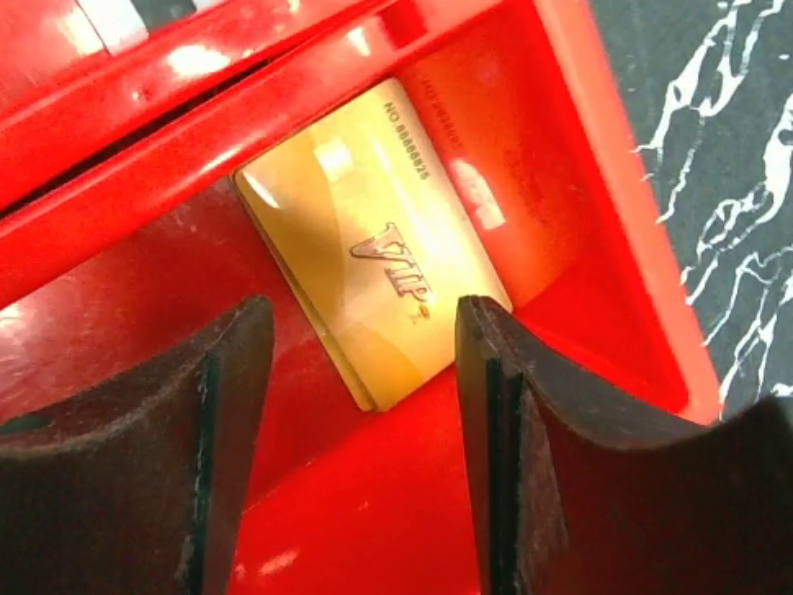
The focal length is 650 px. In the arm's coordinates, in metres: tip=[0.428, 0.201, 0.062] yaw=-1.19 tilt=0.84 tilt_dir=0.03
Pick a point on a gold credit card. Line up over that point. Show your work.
Gold credit card: pixel (355, 205)
Spot straight below the gripper: (322, 282)
Gap right in the picture ≈ 0.010 m
Gap up in the picture ≈ 0.022 m
Picture right, in the arm's axes = (cos(yaw), sin(yaw)) = (cos(-1.19), sin(-1.19)) = (0.372, -0.928)
Picture up, in the arm's axes = (-sin(yaw), cos(yaw)) = (0.928, 0.372)
Move = gap right × picture right + gap up × picture up = 0.010 × (0.372, -0.928) + 0.022 × (0.928, 0.372) = (0.024, -0.001) m
New position = tip + move = (0.428, 0.201) + (0.024, -0.001) = (0.452, 0.200) m
Distance to move = √(0.024² + (-0.001)²) = 0.024 m
Lined up to begin with (within 0.02 m)? 0.024 ≥ 0.02, so no
